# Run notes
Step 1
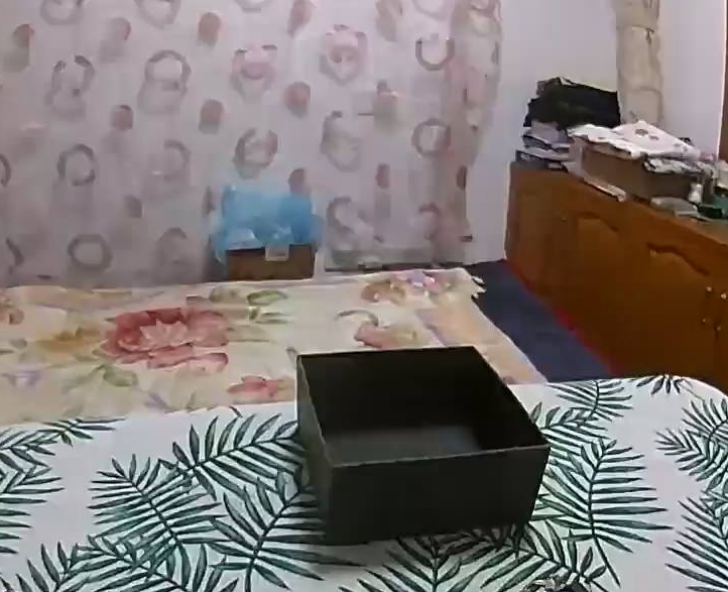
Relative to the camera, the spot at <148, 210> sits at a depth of 82.1 inches.
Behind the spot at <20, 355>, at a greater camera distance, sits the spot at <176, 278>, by 42.7 inches.
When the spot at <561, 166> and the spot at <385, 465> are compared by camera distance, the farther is the spot at <561, 166>.
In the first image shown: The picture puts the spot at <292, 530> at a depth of 13.0 inches.
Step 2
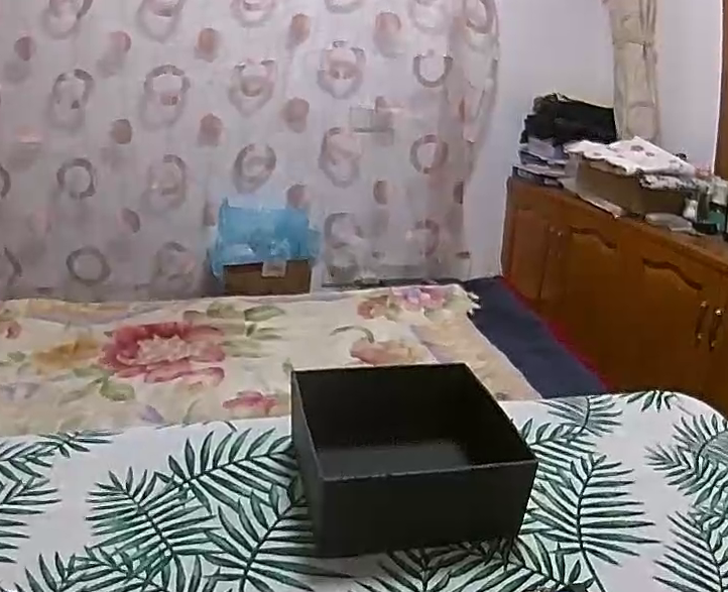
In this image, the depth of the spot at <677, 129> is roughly 79.8 inches.
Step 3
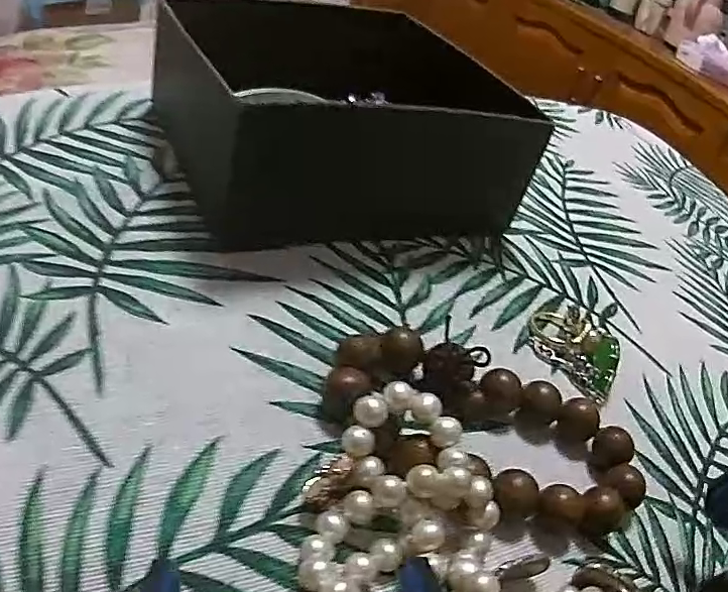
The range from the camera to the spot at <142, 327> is 6.8 inches.
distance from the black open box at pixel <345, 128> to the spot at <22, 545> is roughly 5.9 inches
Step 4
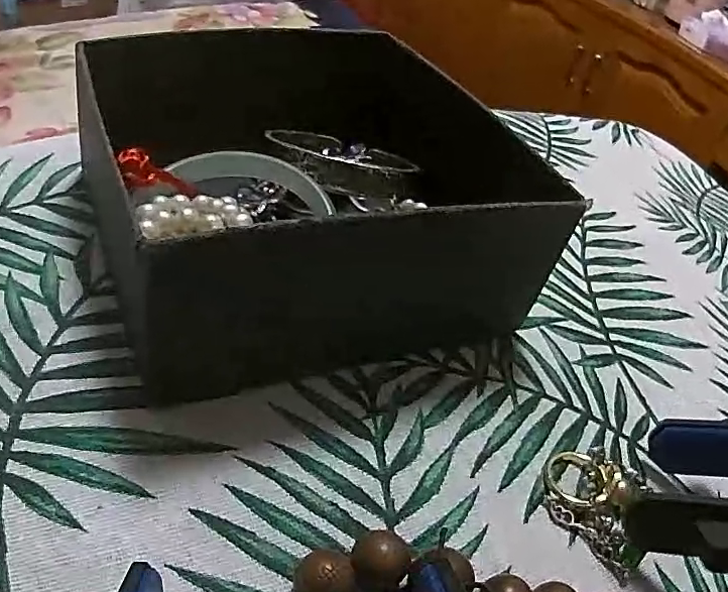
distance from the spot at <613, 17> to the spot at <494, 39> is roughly 15.1 inches
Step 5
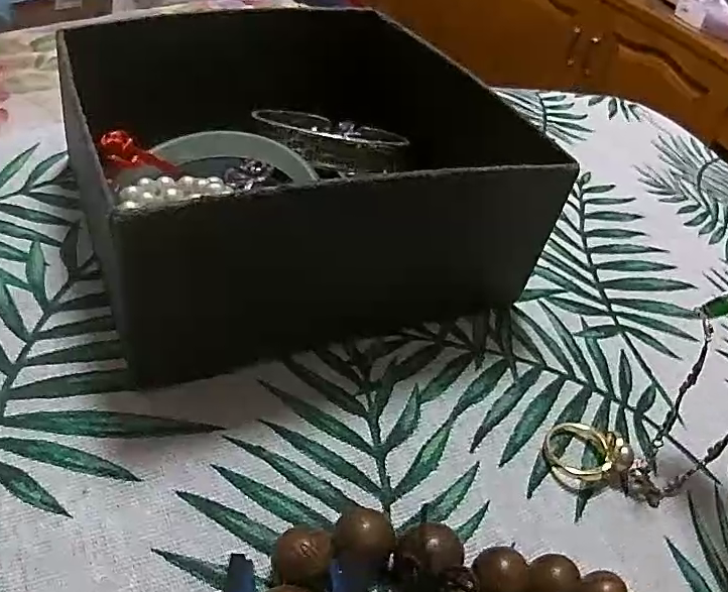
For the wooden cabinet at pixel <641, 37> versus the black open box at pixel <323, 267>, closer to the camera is the black open box.
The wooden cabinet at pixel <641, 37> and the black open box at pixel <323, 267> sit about 54.3 inches from each other.
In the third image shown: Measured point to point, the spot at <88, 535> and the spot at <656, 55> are 59.7 inches apart.
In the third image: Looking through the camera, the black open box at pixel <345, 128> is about 7.5 inches away.
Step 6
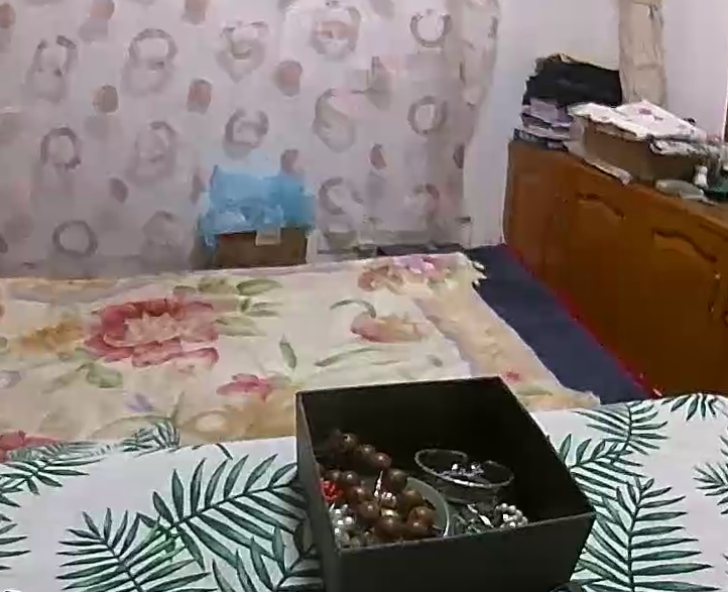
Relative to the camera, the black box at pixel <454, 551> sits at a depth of 9.8 inches.
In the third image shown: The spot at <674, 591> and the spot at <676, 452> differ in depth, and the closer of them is the spot at <674, 591>.
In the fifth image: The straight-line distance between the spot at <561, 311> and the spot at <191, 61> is 6.3 inches.
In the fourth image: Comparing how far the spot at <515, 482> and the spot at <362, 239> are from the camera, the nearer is the spot at <362, 239>.
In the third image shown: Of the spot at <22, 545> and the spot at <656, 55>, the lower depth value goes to the spot at <22, 545>.
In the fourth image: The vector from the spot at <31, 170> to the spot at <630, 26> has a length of 55.0 inches.
